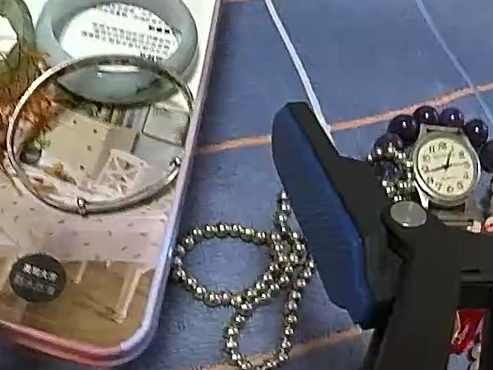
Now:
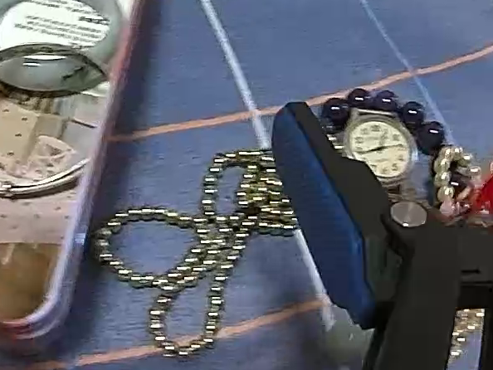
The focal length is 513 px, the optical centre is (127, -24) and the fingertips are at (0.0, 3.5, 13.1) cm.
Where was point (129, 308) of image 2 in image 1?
[204, 326]
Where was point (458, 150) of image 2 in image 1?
out of view
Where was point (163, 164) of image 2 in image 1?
[236, 180]
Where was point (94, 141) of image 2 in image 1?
[174, 157]
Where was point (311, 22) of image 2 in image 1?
[377, 37]
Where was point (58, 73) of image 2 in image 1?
[131, 85]
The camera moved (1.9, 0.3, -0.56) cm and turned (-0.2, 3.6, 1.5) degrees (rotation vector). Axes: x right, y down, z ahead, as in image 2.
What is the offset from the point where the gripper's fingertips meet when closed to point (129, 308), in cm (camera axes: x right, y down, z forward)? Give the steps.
Same point in image 1: (204, 326)
Lens distortion: too large to triangulate
Depth ~ 14.8 cm
Right of the camera ~ 0.1 cm
Down from the camera ~ 11.3 cm
Offset = (right, down, depth) - fingertips = (0.1, 11.3, 14.8) - (0.0, 3.5, 13.1) = (0.1, 7.8, 1.7) cm
Is that point where the fingertips would close? no
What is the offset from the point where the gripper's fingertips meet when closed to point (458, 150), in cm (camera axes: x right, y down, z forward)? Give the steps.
Same point in image 1: out of view, so can't triangulate
Depth ~ 18.5 cm
Right of the camera ~ 14.8 cm
Down from the camera ~ 7.8 cm
Offset = (right, down, depth) - fingertips = (14.8, 7.8, 18.5) - (0.0, 3.5, 13.1) = (14.8, 4.3, 5.4) cm
Is that point where the fingertips would close? no
